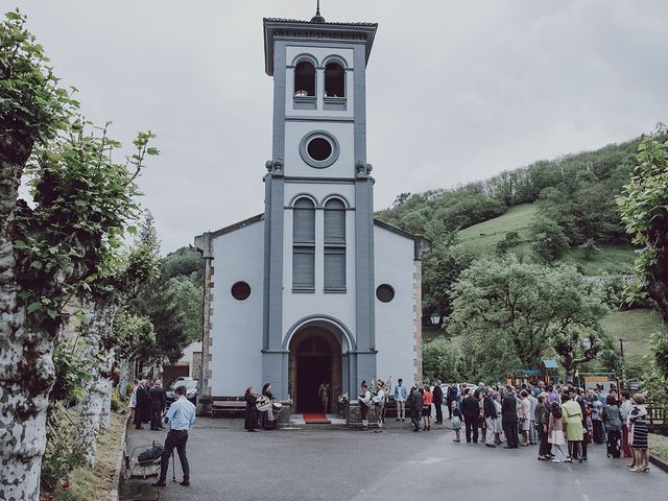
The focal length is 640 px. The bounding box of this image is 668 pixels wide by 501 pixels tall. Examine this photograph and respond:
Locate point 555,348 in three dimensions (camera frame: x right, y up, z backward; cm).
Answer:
(1273, -560, -3675)

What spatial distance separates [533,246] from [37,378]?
76.2 meters

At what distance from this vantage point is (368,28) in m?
28.2

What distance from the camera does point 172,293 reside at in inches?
1751

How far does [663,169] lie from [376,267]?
1904cm

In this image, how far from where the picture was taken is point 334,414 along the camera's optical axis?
87.4 ft

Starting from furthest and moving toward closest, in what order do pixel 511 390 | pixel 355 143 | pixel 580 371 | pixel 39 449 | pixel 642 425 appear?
pixel 580 371, pixel 355 143, pixel 511 390, pixel 642 425, pixel 39 449

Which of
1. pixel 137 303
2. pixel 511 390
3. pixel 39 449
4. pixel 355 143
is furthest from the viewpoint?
pixel 137 303

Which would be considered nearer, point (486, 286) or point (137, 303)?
point (486, 286)

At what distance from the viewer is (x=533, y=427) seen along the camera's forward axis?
19969mm

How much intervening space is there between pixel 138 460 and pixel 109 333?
392 cm

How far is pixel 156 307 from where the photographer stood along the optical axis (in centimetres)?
4297

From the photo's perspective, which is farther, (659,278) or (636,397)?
(636,397)

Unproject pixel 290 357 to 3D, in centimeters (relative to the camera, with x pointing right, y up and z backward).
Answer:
(-184, -455, -2722)

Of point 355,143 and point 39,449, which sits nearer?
point 39,449

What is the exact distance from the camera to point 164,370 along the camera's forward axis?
204 ft

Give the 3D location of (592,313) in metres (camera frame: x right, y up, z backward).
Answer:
(13.89, -3.40, -34.44)

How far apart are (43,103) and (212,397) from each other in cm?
2088

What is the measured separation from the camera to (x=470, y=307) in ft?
117

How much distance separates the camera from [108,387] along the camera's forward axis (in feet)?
47.6

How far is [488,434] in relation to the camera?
18922 millimetres

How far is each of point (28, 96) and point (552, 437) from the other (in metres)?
13.6

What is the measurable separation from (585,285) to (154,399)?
24687 mm
